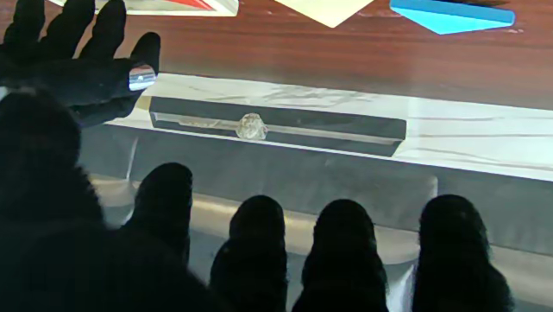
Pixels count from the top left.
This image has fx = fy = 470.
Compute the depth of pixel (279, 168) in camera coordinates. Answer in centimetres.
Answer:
65.0 centimeters.
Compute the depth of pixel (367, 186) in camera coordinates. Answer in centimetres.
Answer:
61.7 centimeters.
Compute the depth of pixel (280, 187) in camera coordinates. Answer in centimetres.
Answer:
64.8 centimeters.
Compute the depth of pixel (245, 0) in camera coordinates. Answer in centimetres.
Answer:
31.1 centimeters.
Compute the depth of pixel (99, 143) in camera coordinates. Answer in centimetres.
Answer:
74.3 centimeters.
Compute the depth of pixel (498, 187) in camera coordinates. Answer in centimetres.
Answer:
57.7 centimeters.
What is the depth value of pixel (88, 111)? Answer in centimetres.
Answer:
28.8 centimeters.
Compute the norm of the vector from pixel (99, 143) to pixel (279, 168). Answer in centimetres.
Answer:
30.8 centimeters.
